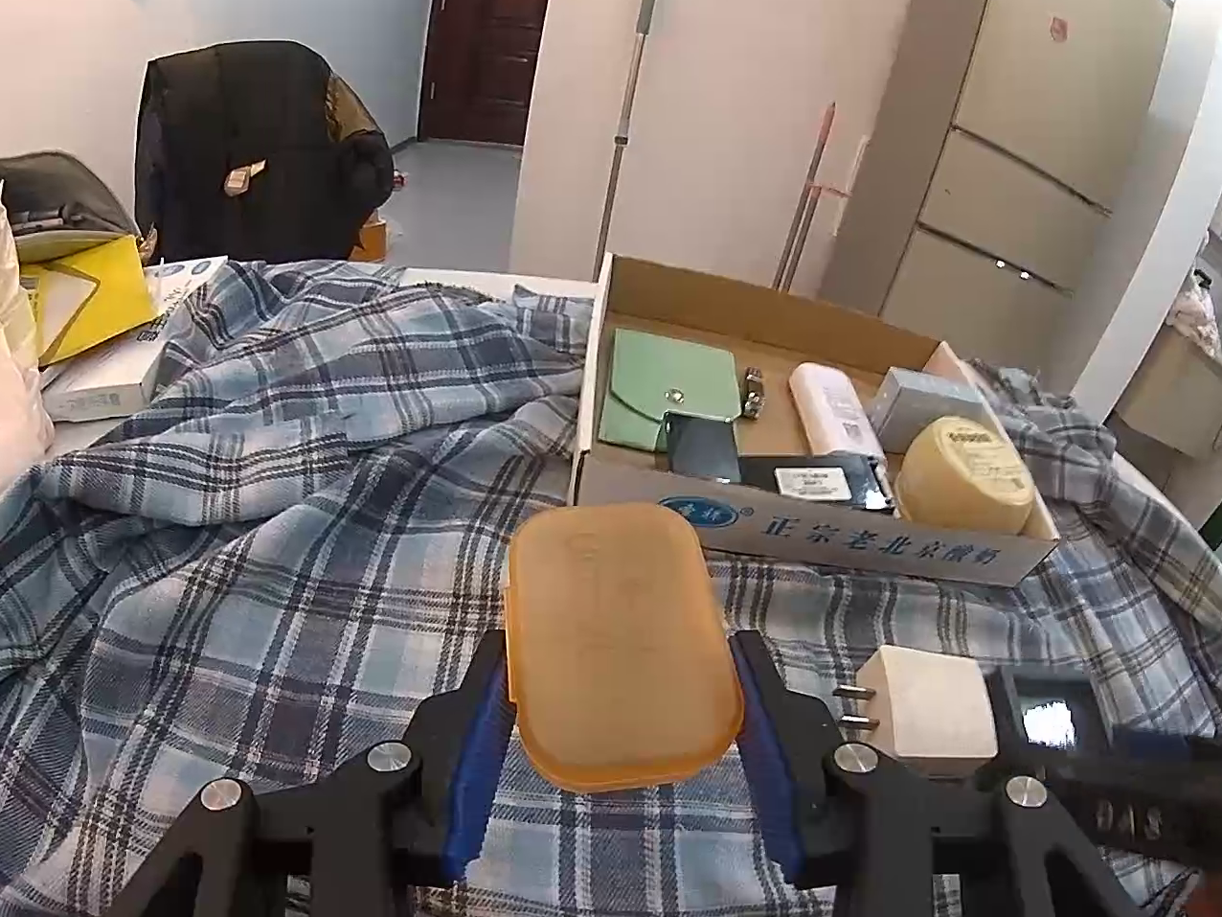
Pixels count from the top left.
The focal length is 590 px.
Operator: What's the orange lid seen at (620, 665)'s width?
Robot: 4.1 cm
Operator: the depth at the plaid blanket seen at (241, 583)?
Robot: 17.0 cm
